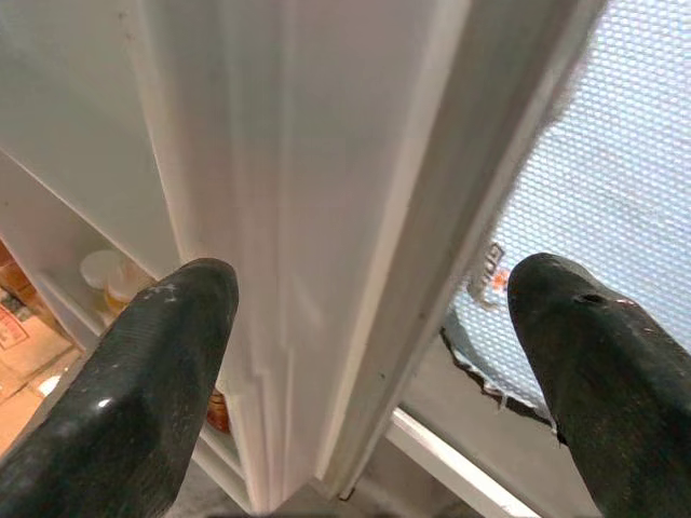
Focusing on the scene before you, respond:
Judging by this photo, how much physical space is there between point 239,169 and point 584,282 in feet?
0.312

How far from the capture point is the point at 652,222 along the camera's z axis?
36.5 centimetres

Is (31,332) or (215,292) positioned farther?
(31,332)

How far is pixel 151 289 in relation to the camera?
0.076 m

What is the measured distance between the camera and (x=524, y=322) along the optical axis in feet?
0.308

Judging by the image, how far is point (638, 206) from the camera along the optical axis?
1.207ft

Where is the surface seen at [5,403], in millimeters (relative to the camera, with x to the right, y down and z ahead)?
(-611, 256, 778)

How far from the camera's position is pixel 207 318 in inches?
3.08

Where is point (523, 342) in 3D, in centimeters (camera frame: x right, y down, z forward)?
(3.8, 1.8, 9.6)

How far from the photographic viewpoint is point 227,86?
0.111m

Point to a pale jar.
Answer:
(109, 275)

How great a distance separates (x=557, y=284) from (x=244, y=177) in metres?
0.090

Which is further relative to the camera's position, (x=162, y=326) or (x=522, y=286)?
(x=522, y=286)

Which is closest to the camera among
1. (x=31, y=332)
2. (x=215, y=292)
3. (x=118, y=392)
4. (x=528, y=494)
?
(x=118, y=392)

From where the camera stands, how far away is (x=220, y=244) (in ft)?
0.486

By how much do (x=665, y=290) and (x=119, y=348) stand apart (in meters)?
0.424

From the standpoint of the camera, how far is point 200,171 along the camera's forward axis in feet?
0.418

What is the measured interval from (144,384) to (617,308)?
0.073 metres
